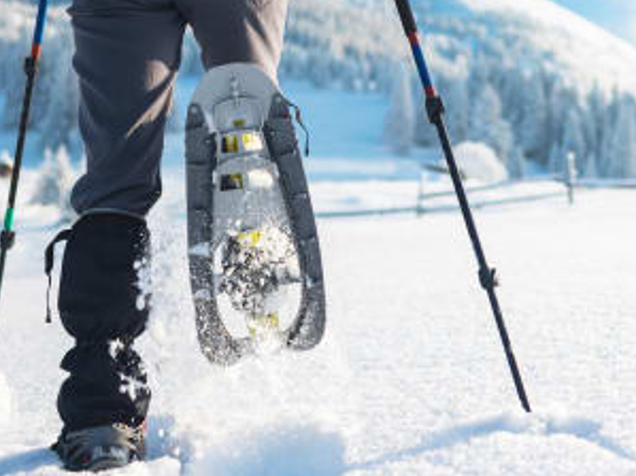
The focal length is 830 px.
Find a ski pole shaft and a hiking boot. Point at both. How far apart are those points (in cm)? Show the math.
Ski pole shaft: at (22, 145), depth: about 160.3 cm
Hiking boot: at (101, 447), depth: about 114.8 cm
Gap across the image: about 53.5 cm
Depth gap = 160.3 - 114.8 = 45.5 cm
Straight-line distance = sqrt(gap across the image^2 + depth gap^2) = sqrt(53.5^2 + 45.5^2) = 70.2 cm
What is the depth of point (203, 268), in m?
1.370
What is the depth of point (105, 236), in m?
1.296
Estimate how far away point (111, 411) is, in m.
1.203
